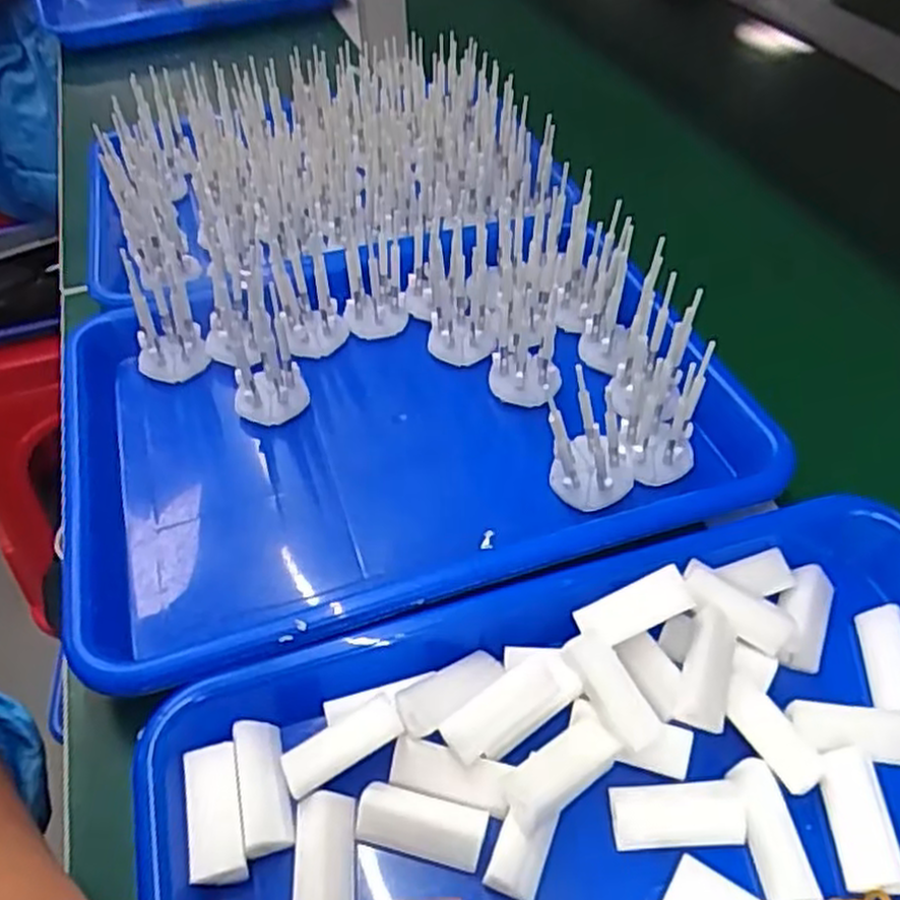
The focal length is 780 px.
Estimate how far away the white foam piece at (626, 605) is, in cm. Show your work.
Edge pixels: (580, 633), (684, 582)
Physical size ~ 4.6 cm
Size in the image = sqrt((684 - 580)**2 + (633 - 582)**2) = 116 px
Distance from the camera = focal length * physical size / size in the image = 780 * 4.6 / 116 = 30.9 cm
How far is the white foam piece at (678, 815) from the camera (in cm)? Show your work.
Edge pixels: (611, 819), (745, 810)
Physical size ~ 4.8 cm
Size in the image = sqrt((745 - 611)**2 + (819 - 810)**2) = 134 px
Distance from the camera = focal length * physical size / size in the image = 780 * 4.8 / 134 = 27.9 cm
